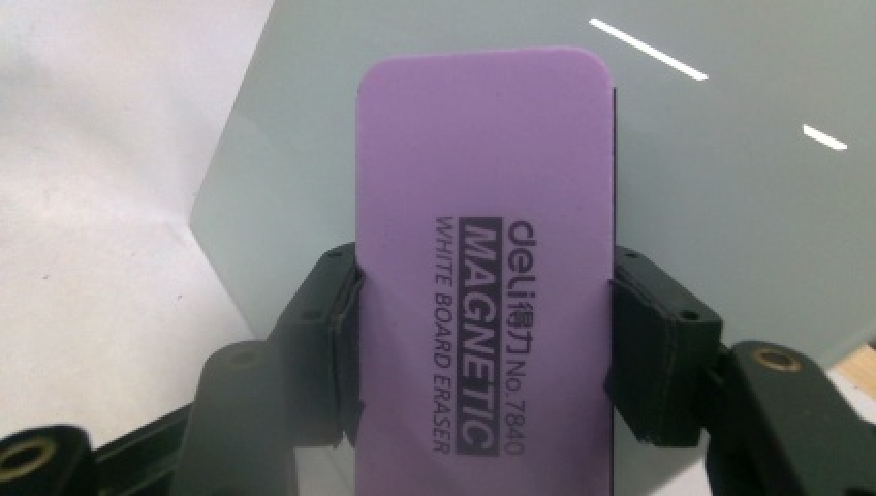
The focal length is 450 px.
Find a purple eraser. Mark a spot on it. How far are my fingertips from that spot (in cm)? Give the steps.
Where the fingertips would meet: at (472, 273), depth ≈ 11.2 cm
Purple eraser: at (484, 147), depth ≈ 7.9 cm
Ahead = object depth - fingertip depth = 7.9 - 11.2 = -3.3 cm
Right of the fingertips ≈ -0.1 cm
Down from the fingertips ≈ -2.4 cm
Straight-line distance = √(ahead² + right² + down²) = √((-3.3)² + (-0.1)² + (-2.4)²) = 4.1 cm
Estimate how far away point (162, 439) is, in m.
0.061
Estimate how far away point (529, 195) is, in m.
0.077
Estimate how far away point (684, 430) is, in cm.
6.8
